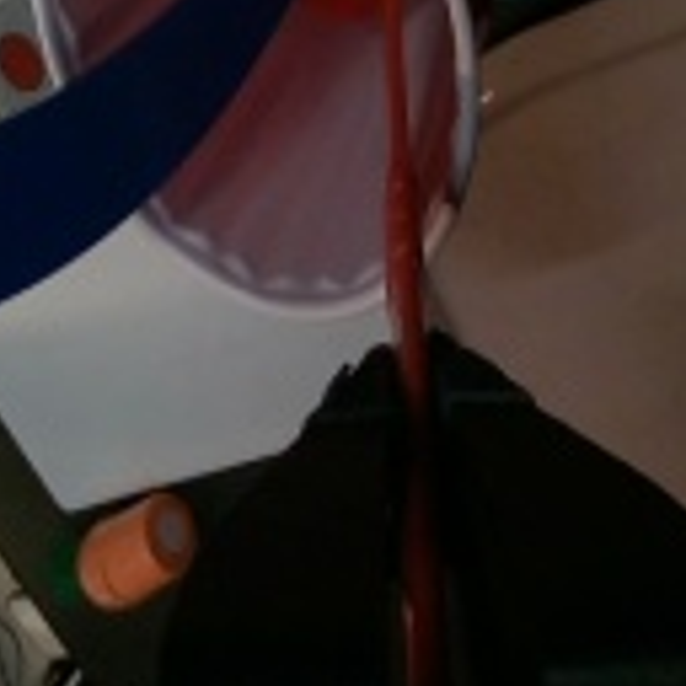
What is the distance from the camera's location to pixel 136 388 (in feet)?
1.41

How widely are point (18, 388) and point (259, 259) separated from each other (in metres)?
0.32

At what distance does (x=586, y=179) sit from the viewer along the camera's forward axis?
0.880ft

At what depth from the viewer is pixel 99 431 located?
0.46 meters

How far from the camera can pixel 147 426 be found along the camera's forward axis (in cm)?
44.0

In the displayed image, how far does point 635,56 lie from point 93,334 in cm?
28.5

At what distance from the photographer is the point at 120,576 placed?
0.45m

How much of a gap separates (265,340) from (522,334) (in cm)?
11.7

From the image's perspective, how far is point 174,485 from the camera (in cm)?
45.5

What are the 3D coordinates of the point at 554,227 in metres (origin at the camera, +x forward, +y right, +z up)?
(0.282, 0.072, 0.029)

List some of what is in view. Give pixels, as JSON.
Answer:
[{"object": "red knife", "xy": [404, 259]}]

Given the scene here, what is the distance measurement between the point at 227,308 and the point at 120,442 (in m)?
0.12

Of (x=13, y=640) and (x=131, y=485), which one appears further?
(x=13, y=640)

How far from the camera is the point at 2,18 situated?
1.071ft

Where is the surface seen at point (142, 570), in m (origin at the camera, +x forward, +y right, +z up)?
(0.443, -0.104, -0.088)

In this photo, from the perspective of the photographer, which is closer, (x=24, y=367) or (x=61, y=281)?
(x=61, y=281)

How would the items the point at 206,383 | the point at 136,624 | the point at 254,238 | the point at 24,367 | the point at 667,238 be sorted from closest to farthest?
the point at 254,238
the point at 667,238
the point at 206,383
the point at 24,367
the point at 136,624

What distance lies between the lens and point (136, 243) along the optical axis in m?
0.38
